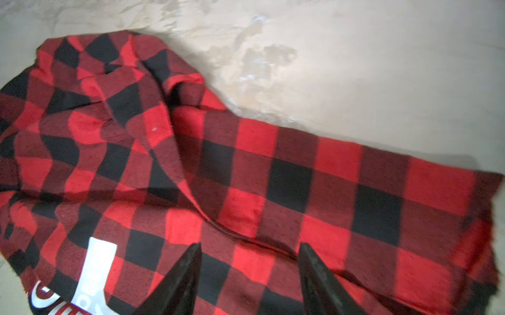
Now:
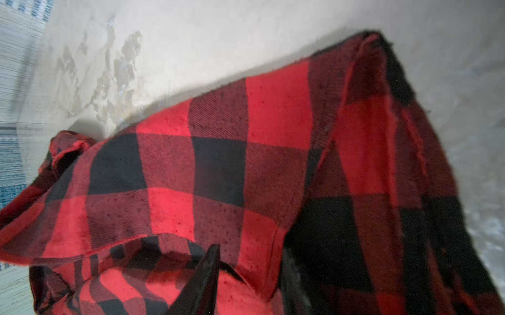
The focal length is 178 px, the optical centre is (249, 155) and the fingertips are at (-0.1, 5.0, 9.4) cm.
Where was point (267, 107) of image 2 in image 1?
[424, 184]
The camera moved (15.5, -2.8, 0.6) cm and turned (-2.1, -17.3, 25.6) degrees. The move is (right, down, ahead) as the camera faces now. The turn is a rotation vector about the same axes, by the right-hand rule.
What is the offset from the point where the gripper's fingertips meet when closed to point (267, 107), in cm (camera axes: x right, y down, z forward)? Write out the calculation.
In image 1: (424, 184)
Lens distortion: small
Corrected for the turn = (424, 184) rotated by (2.1, 17.3, -25.6) degrees = (571, 56)
Parallax in x = 571 - 267 = 304 px
Pixels from centre = 571 - 249 = 322 px
Depth = (focal length * move right - pixels from centre * move ahead) / parallax = (178 * 15.5 - 322 * 0.6) / 304 = (2759 - 193.2) / 304 = 2565.8 / 304 = 8.4 cm
Right of the camera ≈ 0.8 cm
Down from the camera ≈ -2.1 cm
Offset = (right, down, depth) - fingertips = (0.8, -2.1, 8.4) - (-0.1, 5.0, 9.4) = (0.9, -7.1, -1.0) cm
Between the fingers? no
